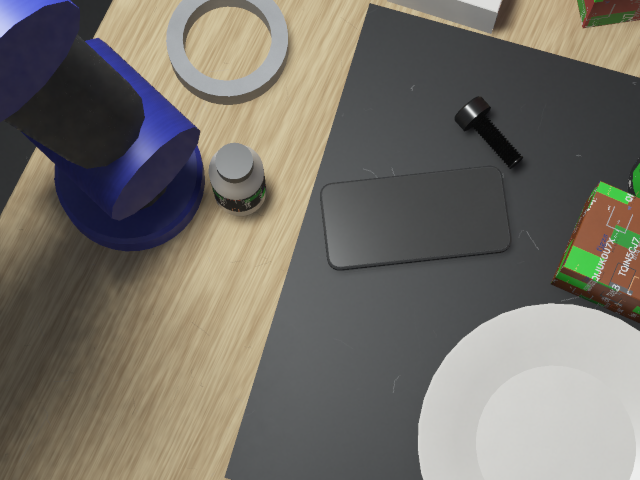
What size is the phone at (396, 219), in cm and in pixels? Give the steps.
Real span ≈ 15.5 cm
Opposite edges: (323, 228), (506, 207)
Span in pixels = √((506 - 323)² + (228 - 207)²) = 184 px
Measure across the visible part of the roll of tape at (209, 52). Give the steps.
Real span ≈ 10.1 cm
Opposite edges: (168, 52), (287, 52)
Span in pixels = 287 - 168 = 119 px
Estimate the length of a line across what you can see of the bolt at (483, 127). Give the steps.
Real span ≈ 6.6 cm
Opposite edges: (464, 105), (516, 163)
Span in pixels = √((516 - 464)² + (163 - 105)²) = 78 px
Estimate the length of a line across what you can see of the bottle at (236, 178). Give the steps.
Real span ≈ 4.4 cm
Opposite edges: (211, 183), (264, 174)
Span in pixels = √((264 - 211)² + (183 - 174)²) = 54 px
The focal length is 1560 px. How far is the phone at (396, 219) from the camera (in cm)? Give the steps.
Depth = focal length × real span / span in pixels = 1560 × 15.5 / 184 = 131.4 cm
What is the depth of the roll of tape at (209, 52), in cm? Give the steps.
Depth = focal length × real span / span in pixels = 1560 × 10.1 / 119 = 132.4 cm
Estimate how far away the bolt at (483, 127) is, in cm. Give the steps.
Depth = focal length × real span / span in pixels = 1560 × 6.6 / 78 = 132.0 cm
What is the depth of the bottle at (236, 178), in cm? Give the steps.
Depth = focal length × real span / span in pixels = 1560 × 4.4 / 54 = 127.1 cm
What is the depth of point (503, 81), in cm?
134.7
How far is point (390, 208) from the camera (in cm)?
131.4
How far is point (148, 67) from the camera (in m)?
1.352
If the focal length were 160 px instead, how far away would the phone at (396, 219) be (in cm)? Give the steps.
Depth = focal length × real span / span in pixels = 160 × 15.5 / 184 = 13.5 cm
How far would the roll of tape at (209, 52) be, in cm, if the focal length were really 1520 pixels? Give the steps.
Depth = focal length × real span / span in pixels = 1520 × 10.1 / 119 = 129.0 cm
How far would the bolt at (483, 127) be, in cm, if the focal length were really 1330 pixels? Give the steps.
Depth = focal length × real span / span in pixels = 1330 × 6.6 / 78 = 112.5 cm
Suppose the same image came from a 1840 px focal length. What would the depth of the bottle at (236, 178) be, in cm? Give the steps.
Depth = focal length × real span / span in pixels = 1840 × 4.4 / 54 = 149.9 cm
